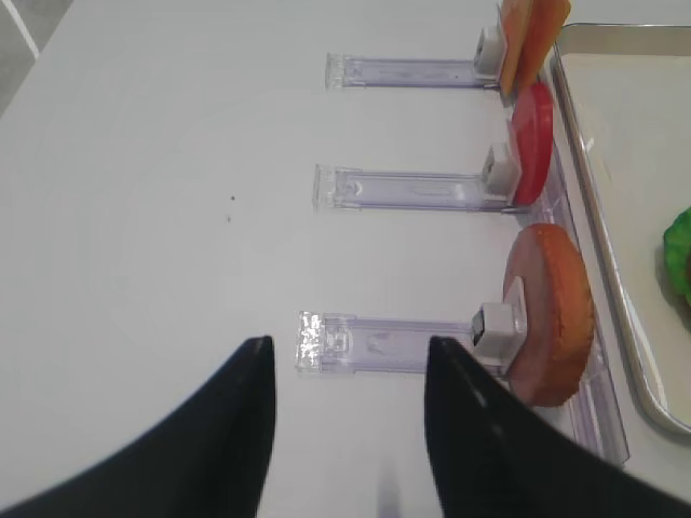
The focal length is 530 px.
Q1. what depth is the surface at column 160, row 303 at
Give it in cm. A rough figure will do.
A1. 35

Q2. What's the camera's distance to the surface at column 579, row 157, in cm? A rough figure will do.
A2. 41

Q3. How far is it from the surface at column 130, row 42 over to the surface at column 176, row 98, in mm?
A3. 99

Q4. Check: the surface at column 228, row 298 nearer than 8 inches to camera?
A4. no

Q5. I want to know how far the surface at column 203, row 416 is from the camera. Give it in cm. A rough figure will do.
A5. 8

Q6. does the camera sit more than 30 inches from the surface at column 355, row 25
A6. no

